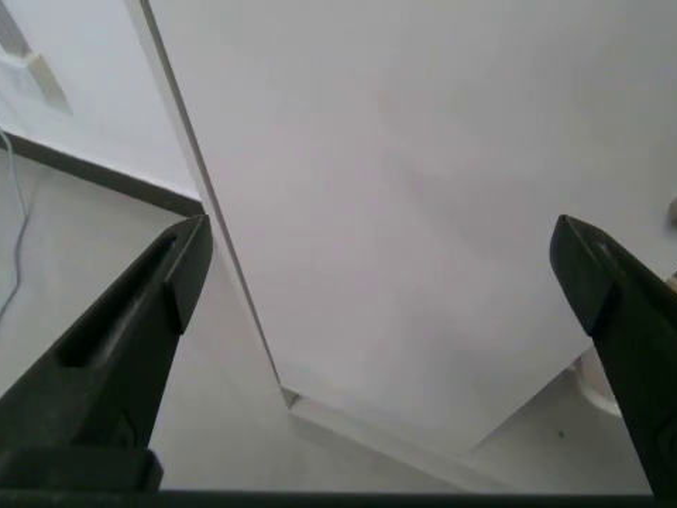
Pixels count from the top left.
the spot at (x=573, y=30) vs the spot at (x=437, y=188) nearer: the spot at (x=573, y=30)
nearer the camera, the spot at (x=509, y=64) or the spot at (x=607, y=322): the spot at (x=607, y=322)
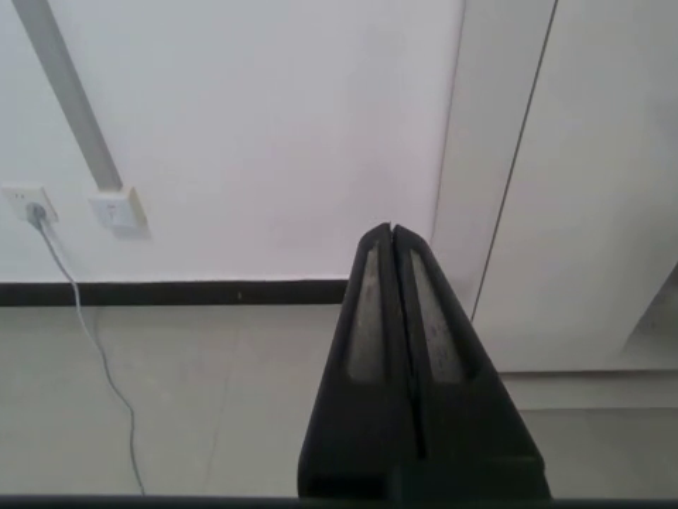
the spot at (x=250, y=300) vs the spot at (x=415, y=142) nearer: the spot at (x=415, y=142)
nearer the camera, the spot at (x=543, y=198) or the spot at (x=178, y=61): the spot at (x=543, y=198)
